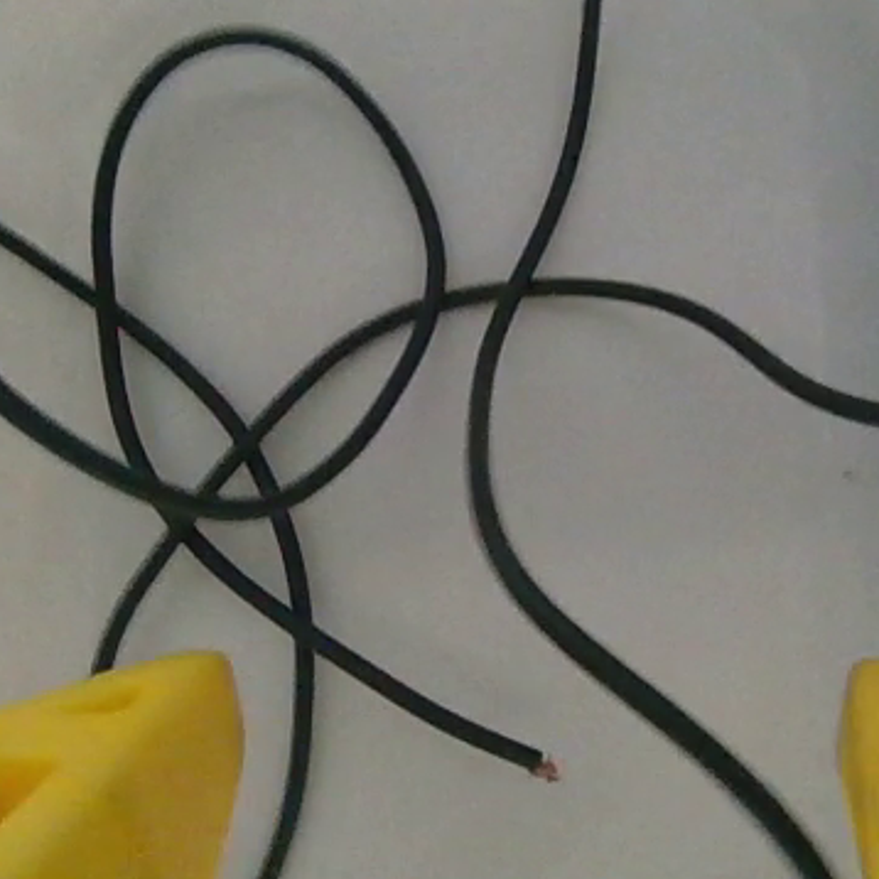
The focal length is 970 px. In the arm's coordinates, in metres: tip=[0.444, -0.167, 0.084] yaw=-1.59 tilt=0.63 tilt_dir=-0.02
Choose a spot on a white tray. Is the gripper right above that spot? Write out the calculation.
White tray: pixel (867, 126)
Going straight down, the gripper lands at: (537, 633)
Offset right in the picture ≈ 0.053 m
Offset up in the picture ≈ 0.081 m
Picture right, in the arm's axes = (cos(yaw), sin(yaw)) = (cos(-1.59), sin(-1.59)) = (-0.019, -1.000)
Picture up, in the arm's axes = (-sin(yaw), cos(yaw)) = (1.000, -0.019)
Move = offset right · picture right + offset up · picture up = 0.053 · (-0.019, -1.000) + 0.081 · (1.000, -0.019) = (0.080, -0.055) m
Target = tip + move = (0.444, -0.167) + (0.080, -0.055) = (0.524, -0.222) m
Distance to move = √(0.080² + (-0.055)²) = 0.097 m
Lined up (within 0.02 m)? 0.097 ≥ 0.02, so no
